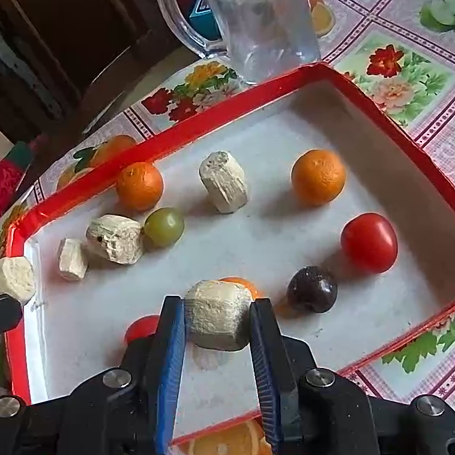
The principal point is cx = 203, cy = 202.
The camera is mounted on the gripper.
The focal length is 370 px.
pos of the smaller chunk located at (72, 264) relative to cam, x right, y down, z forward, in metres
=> [-0.101, 0.037, 0.249]
